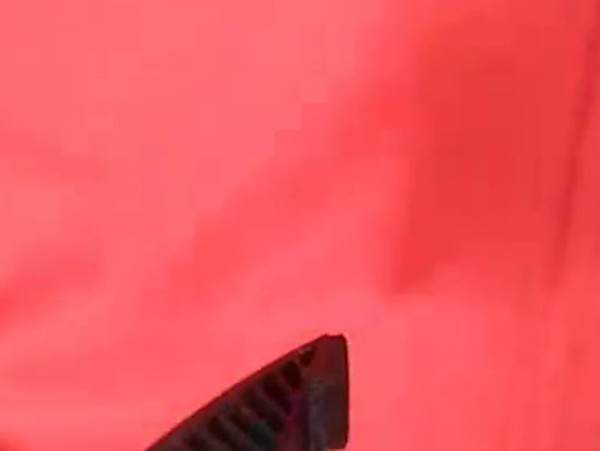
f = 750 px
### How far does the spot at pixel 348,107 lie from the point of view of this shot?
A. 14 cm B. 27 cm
A. 14 cm

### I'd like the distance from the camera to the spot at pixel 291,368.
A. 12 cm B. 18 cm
A. 12 cm

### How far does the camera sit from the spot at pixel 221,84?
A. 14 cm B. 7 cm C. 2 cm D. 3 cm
A. 14 cm

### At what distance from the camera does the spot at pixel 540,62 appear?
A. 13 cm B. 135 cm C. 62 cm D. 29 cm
A. 13 cm

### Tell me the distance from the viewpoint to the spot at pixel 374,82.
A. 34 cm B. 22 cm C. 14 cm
C. 14 cm

